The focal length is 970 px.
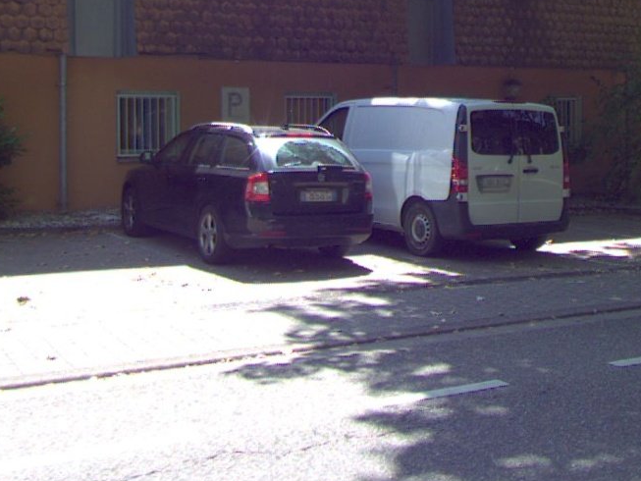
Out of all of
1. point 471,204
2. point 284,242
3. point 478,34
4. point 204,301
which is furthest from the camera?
point 478,34

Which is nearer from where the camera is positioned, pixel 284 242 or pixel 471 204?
pixel 284 242

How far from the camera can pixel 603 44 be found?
1790 cm

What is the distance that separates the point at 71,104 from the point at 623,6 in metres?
10.7

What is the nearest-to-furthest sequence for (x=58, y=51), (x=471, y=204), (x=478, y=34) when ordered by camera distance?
(x=471, y=204), (x=58, y=51), (x=478, y=34)

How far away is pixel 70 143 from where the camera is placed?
14003mm

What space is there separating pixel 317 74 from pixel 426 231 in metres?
5.40

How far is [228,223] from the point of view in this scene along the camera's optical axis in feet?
33.1

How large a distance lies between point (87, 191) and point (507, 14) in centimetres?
784

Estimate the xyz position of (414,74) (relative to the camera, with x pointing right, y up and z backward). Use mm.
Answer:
(1669, 2822, -16882)

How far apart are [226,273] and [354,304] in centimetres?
207

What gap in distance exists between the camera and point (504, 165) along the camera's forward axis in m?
11.2

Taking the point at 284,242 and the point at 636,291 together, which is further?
the point at 284,242

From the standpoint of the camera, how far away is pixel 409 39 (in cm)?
1645

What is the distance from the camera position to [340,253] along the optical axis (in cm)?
1132

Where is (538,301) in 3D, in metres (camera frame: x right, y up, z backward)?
(1.91, -0.51, -8.54)

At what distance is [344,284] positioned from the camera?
9.24 metres

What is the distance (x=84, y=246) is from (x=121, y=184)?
2.99 metres

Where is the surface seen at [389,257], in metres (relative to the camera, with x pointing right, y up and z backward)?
(0.78, -0.18, -10.98)

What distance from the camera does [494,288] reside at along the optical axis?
30.0 feet

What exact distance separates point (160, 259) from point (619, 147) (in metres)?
10.3

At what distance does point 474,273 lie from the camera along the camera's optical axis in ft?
33.0

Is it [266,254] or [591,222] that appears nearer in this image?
[266,254]
